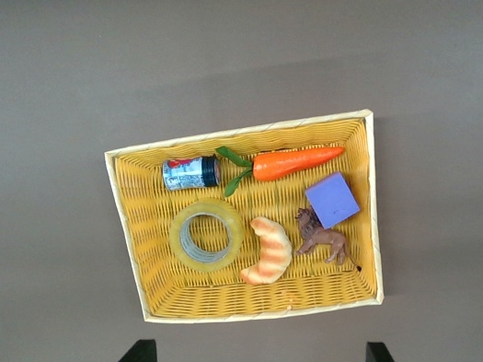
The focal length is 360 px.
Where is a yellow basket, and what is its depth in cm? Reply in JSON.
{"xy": [177, 295], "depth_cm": 62.1}
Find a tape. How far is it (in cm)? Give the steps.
Location: (205, 261)
Endpoints: (173, 252), (241, 219)
Size in pixels = sqrt((241 - 173)^2 + (252 - 219)^2) = 76 px
Physical size: about 11.9 cm
Distance = focal length * physical size / size in pixels = 360 * 11.9 / 76 = 56.4 cm
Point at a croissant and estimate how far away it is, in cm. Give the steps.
Location: (277, 247)
Endpoints: (262, 283), (274, 222)
Size in pixels = sqrt((274 - 262)^2 + (283 - 222)^2) = 62 px
Physical size: about 10.5 cm
Distance = focal length * physical size / size in pixels = 360 * 10.5 / 62 = 61.0 cm
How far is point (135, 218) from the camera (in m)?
0.564
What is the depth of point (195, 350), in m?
0.657
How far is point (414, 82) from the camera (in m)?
0.540
